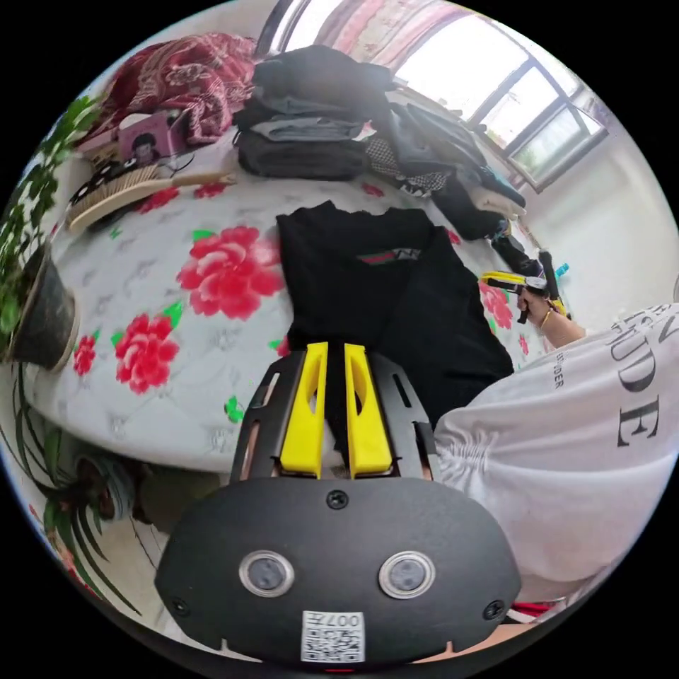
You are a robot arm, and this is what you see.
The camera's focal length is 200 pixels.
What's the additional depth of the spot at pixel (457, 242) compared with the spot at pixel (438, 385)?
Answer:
~251 millimeters
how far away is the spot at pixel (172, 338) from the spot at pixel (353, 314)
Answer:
~320 millimeters
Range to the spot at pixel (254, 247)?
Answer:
~348 millimeters
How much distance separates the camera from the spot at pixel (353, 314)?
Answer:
~354 millimeters
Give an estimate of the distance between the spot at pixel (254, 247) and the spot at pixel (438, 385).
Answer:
~461 millimeters
